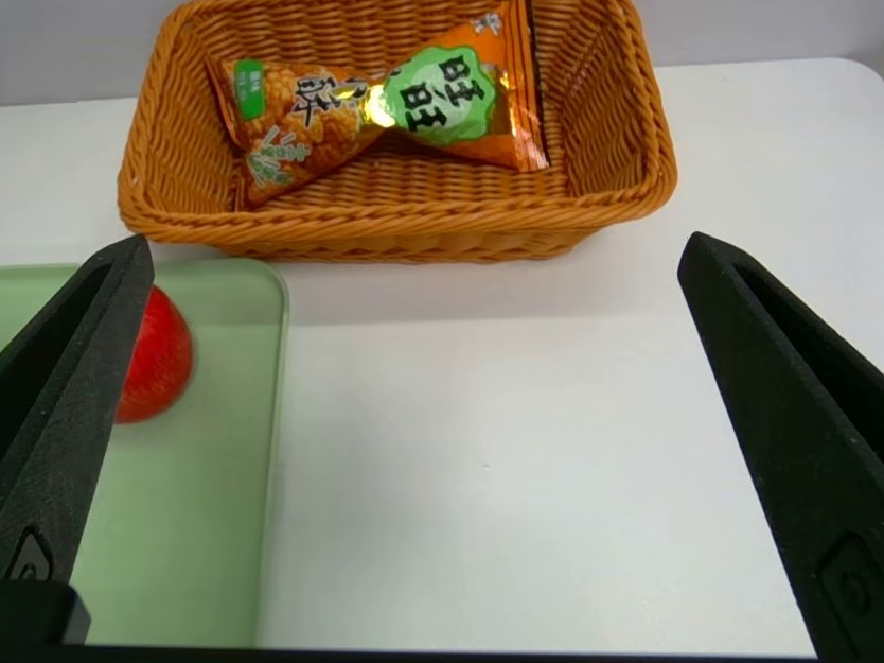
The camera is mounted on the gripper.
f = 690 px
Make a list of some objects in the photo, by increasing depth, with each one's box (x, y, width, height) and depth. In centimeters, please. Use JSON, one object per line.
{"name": "red apple", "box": [116, 286, 77, 137], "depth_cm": 35.7}
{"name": "orange snack bag", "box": [208, 59, 175, 148], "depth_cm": 40.7}

